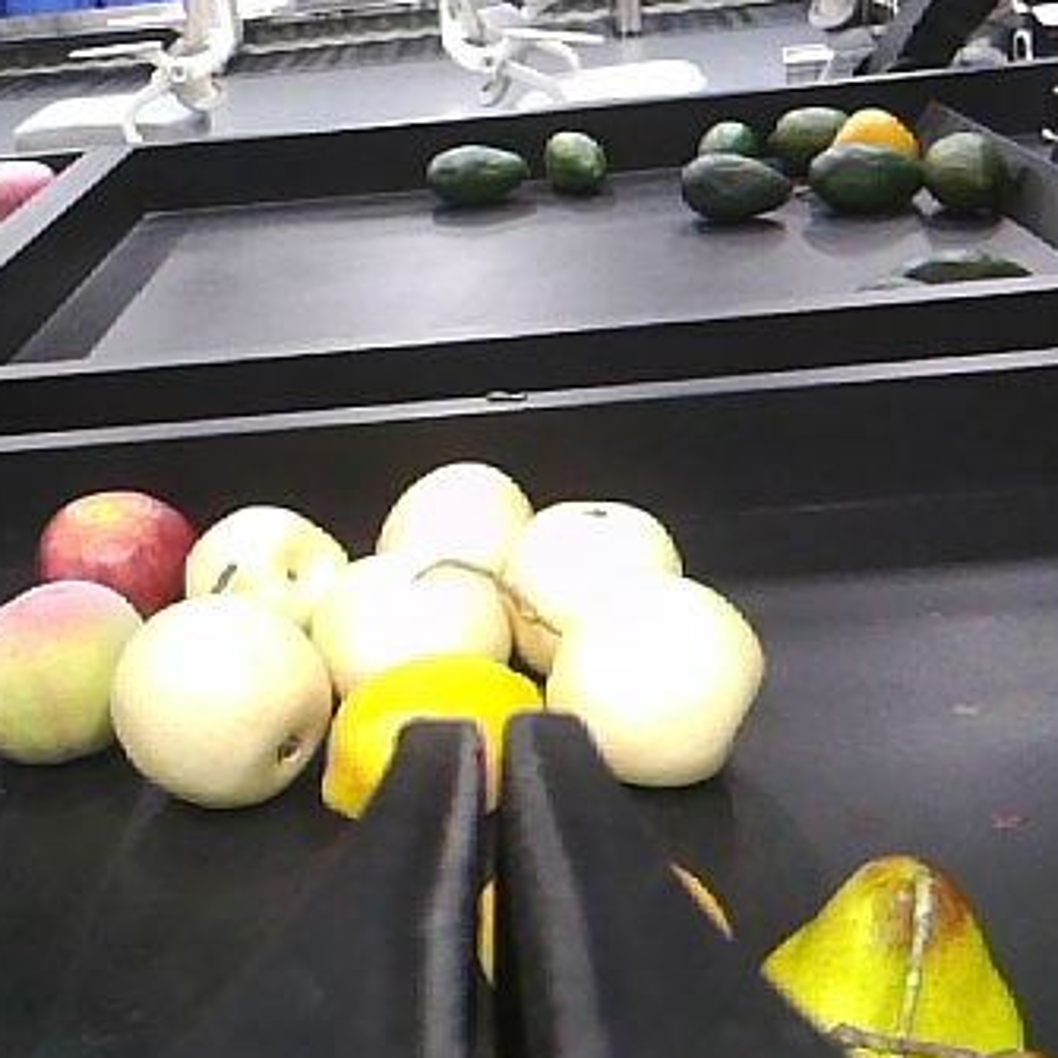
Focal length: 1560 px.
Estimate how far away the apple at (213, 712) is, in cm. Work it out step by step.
Physical size ≈ 8.1 cm
Endpoints: (173, 794), (268, 605)
Apparent size = √((268 − 173)² + (794 − 605)²) = 212 px
Depth = focal length × physical size ÷ apparent size = 1560 × 8.1 ÷ 212 = 59.6 cm
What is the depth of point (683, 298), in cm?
118.0
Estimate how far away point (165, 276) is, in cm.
137.7
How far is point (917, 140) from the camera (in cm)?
155.3
